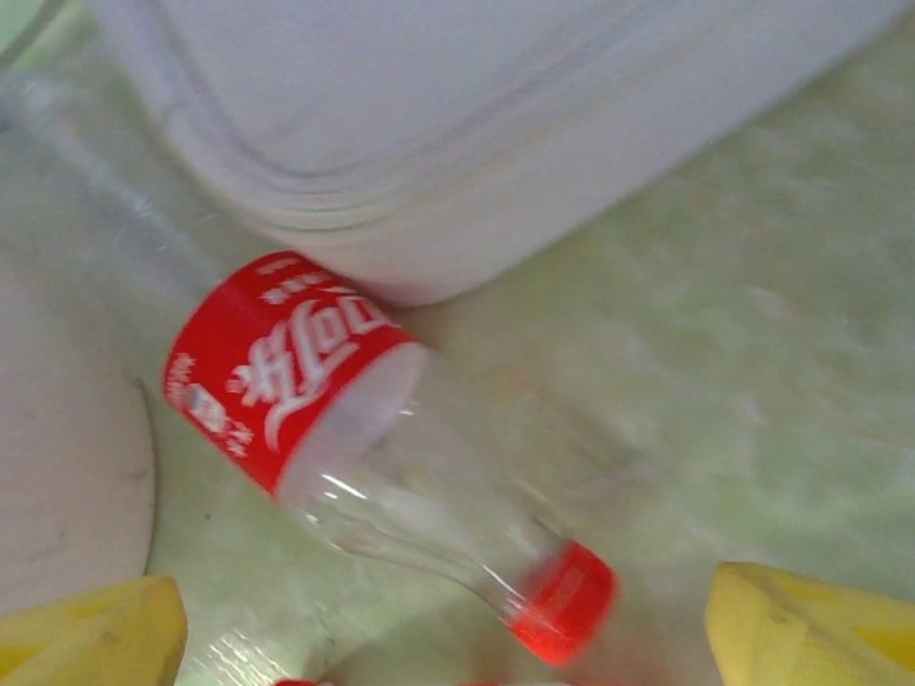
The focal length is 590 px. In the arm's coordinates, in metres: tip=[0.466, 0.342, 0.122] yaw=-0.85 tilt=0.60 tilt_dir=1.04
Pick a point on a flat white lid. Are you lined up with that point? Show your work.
Flat white lid: at (474, 123)
Spot straight below the gripper: (496, 536)
Error right in the picture ~ 0.007 m (measured parallel to the ground, though from here the point appears left of the landing spot)
Error up in the picture ~ 0.085 m
Picture right, in the arm's axes = (cos(yaw), sin(yaw)) = (cos(-0.85), sin(-0.85)) = (0.660, -0.751)
Picture up, in the arm's axes = (-sin(yaw), cos(yaw)) = (0.751, 0.660)
Move = error right * picture right + error up * picture up = 0.007 * (0.660, -0.751) + 0.085 * (0.751, 0.660) = (0.068, 0.051) m
Target = tip + move = (0.466, 0.342) + (0.068, 0.051) = (0.534, 0.393) m
Length of the move = sqrt(0.068**2 + 0.051**2) = 0.085 m
Lined up (within 0.02 m)? 0.085 >= 0.02, so no
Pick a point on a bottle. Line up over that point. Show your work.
Bottle: at (354, 441)
Spot straight below the gripper: (496, 536)
Error right in the picture ~ -0.034 m
Error up in the picture ~ 0.025 m
Picture right, in the arm's axes = (cos(yaw), sin(yaw)) = (cos(-0.85), sin(-0.85)) = (0.660, -0.751)
Picture up, in the arm's axes = (-sin(yaw), cos(yaw)) = (0.751, 0.660)
Move = error right * picture right + error up * picture up = -0.034 * (0.660, -0.751) + 0.025 * (0.751, 0.660) = (-0.004, 0.042) m
Target = tip + move = (0.466, 0.342) + (-0.004, 0.042) = (0.462, 0.384) m
Length of the move = sqrt((-0.004)**2 + 0.042**2) = 0.042 m
Lined up already (within 0.02 m)? 0.042 >= 0.02, so no
